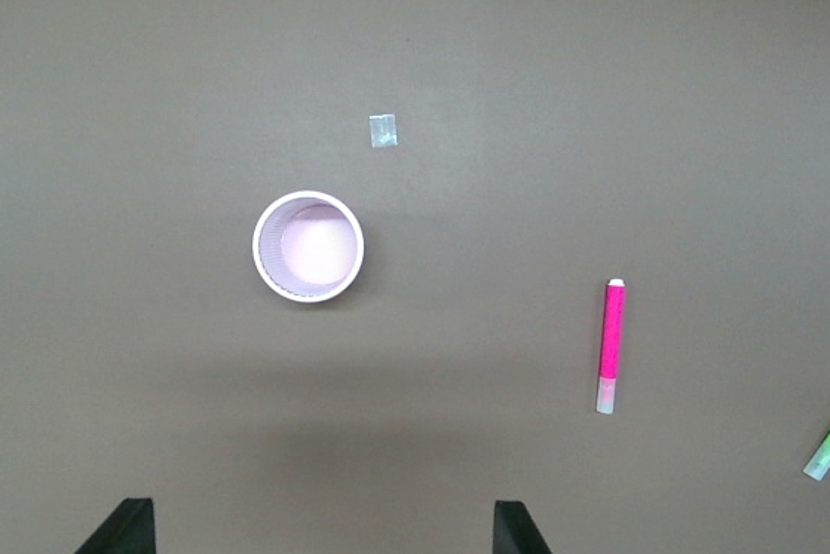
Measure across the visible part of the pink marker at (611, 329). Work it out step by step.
Physical size ≈ 13.1 cm
Opposite edges: (605, 413), (616, 280)
Size in pixels = sqrt((616 - 605)^2 + (413 - 280)^2) = 133 px
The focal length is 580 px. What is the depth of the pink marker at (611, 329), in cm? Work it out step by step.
Distance = focal length * physical size / size in pixels = 580 * 13.1 / 133 = 57.1 cm
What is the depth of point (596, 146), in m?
0.530
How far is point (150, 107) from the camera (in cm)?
53.8
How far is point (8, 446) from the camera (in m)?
0.585
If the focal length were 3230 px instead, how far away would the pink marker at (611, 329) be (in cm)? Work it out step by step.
Distance = focal length * physical size / size in pixels = 3230 * 13.1 / 133 = 318.1 cm
